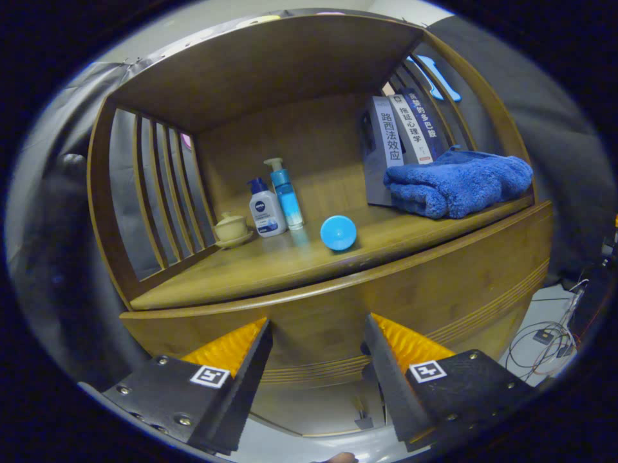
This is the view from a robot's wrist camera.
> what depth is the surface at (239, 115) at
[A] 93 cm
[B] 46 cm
[B]
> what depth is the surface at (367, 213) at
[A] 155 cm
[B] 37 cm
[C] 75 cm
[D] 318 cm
[B]
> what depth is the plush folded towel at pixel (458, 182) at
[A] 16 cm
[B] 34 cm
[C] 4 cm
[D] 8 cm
[A]
